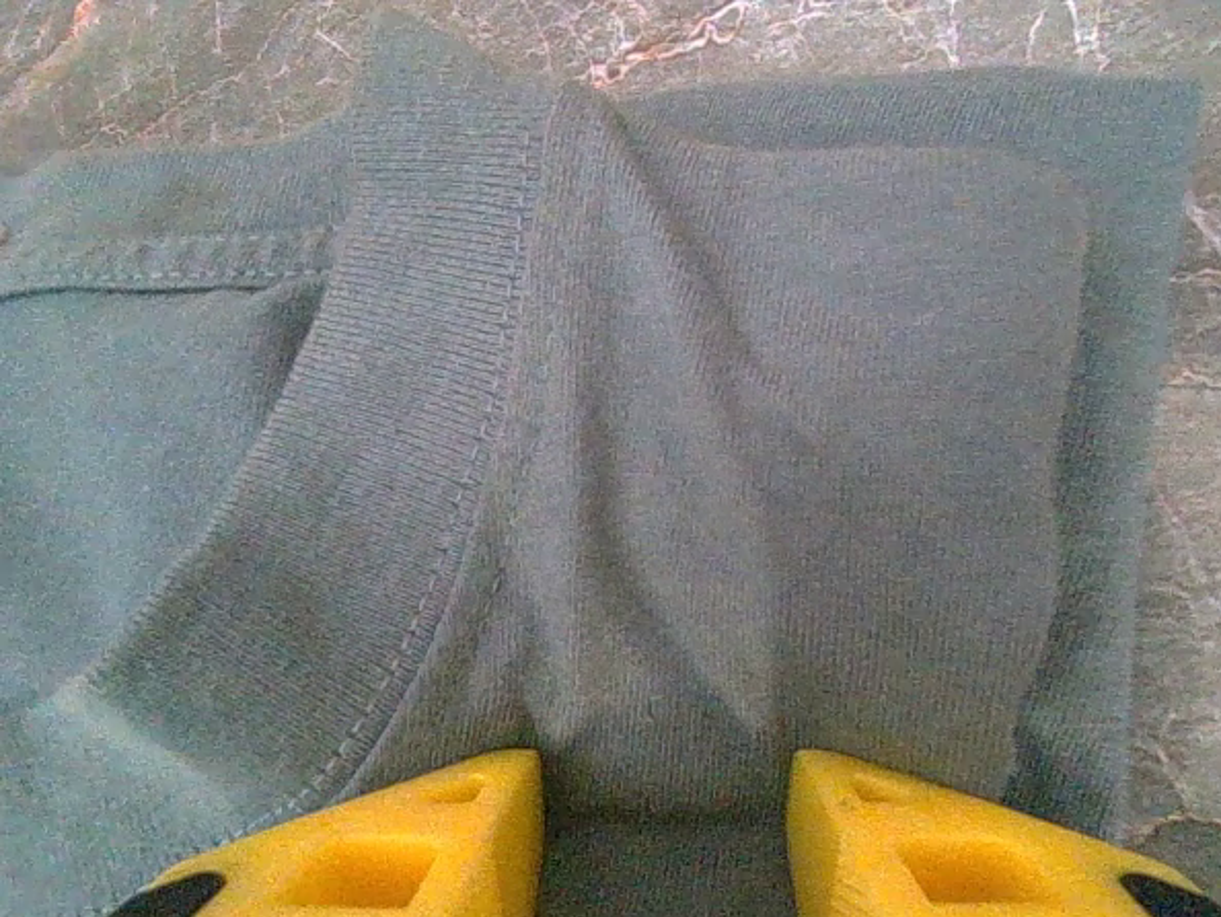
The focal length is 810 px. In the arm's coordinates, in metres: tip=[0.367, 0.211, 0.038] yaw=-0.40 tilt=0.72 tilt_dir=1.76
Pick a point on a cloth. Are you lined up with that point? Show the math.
Cloth: at (673, 441)
Going straight down, the gripper lands at: (669, 789)
Gap right in the picture: about 0.001 m
Gap up in the picture: about 0.042 m
Picture right, in the arm's axes = (cos(yaw), sin(yaw)) = (cos(-0.40), sin(-0.40)) = (0.921, -0.389)
Picture up, in the arm's axes = (-sin(yaw), cos(yaw)) = (0.389, 0.921)
Move = gap right * picture right + gap up * picture up = 0.001 * (0.921, -0.389) + 0.042 * (0.389, 0.921) = (0.017, 0.038) m
Goal = tip + move = (0.367, 0.211) + (0.017, 0.038) = (0.384, 0.249) m
Distance to move = sqrt(0.017^2 + 0.038^2) = 0.042 m
Lined up (within 0.02 m)? 0.042 >= 0.02, so no
